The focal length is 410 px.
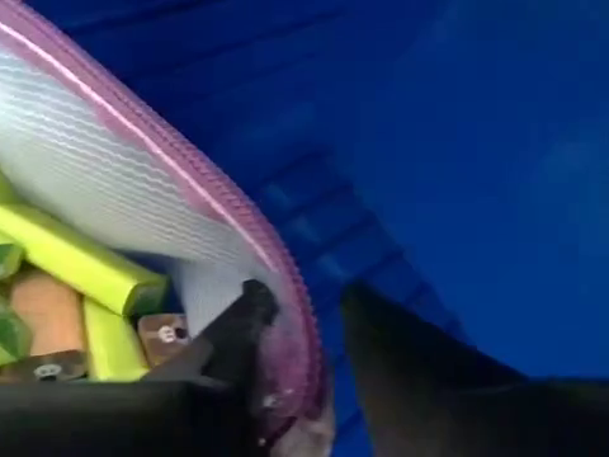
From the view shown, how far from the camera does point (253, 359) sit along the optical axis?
0.07m

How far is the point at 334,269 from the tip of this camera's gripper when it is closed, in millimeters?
176

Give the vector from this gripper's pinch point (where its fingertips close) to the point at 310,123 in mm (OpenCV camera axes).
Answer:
(1, -95, 189)

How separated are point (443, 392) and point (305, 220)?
0.24 m

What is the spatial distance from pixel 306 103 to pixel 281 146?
36 millimetres

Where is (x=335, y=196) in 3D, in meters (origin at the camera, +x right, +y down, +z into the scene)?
(0.022, -0.024, 0.305)

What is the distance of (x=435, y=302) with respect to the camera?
0.974ft

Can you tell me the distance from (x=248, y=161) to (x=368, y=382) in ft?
0.73

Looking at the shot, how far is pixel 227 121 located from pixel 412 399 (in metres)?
0.21

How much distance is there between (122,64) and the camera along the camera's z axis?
166mm

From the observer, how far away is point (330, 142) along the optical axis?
0.999ft

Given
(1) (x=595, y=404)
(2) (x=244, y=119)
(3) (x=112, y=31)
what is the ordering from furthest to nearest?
(2) (x=244, y=119) → (3) (x=112, y=31) → (1) (x=595, y=404)

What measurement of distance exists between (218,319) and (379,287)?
0.22 meters

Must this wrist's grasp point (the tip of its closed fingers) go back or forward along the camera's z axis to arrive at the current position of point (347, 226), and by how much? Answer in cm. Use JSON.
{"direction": "forward", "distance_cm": 18.9}

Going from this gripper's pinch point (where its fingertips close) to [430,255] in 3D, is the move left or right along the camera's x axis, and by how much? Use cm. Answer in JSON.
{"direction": "right", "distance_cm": 8.5}

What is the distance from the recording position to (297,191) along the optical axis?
298 millimetres

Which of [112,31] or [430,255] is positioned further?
[430,255]

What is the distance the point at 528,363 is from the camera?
0.902ft

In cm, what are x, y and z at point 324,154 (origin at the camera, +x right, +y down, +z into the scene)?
(1.4, -5.6, 31.3)

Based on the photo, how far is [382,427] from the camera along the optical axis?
0.08 m

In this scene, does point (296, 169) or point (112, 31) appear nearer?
point (112, 31)

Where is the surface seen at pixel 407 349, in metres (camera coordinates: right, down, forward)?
(0.017, 0.020, 0.069)

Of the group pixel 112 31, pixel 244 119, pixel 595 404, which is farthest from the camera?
pixel 244 119

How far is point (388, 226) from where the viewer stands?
0.30 metres

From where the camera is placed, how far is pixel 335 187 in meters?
0.31

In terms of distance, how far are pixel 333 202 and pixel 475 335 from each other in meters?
0.14
